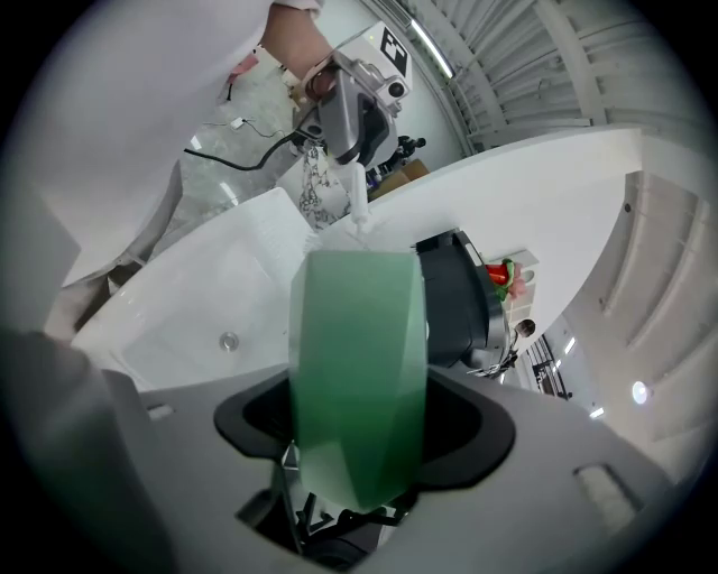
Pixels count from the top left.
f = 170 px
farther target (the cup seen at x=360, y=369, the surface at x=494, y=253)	the surface at x=494, y=253
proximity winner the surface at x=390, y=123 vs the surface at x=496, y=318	the surface at x=390, y=123
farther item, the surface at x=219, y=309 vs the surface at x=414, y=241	the surface at x=414, y=241
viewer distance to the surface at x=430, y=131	260.0cm
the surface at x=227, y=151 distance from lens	125.0cm
